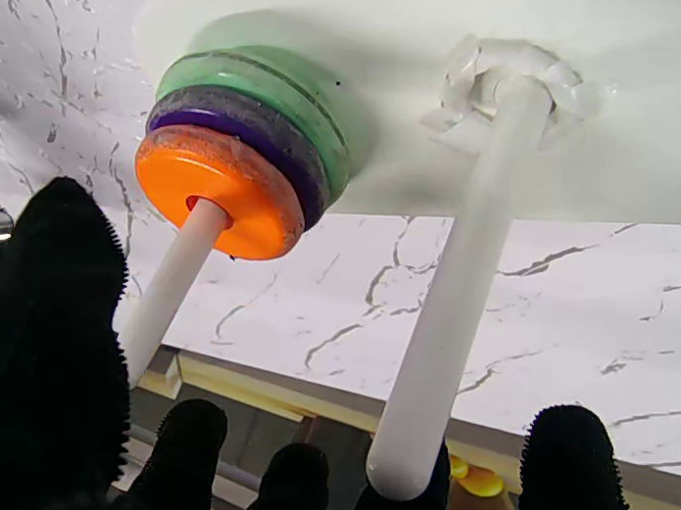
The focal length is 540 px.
Out of the surface at <454, 122> and the surface at <675, 23>, which one is the farther away? Return JSON.
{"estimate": "surface at <454, 122>"}
The surface at <141, 16> — depth (cm)? Return JSON.
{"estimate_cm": 14}
Estimate depth: the surface at <516, 115>. In cm, please. Return JSON.
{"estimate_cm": 12}
How far away from the viewer does the surface at <402, 267> sit (cm)? Return JSON.
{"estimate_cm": 27}
What's the camera's distance to the surface at <148, 264> (cm)? Return JSON.
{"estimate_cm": 41}
Camera-to-surface at <405, 184> range (cm)? Return JSON.
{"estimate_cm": 16}
Could you work out the distance between the surface at <405, 184> and the surface at <516, 115> (cm)? Return JSON.
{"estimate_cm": 5}
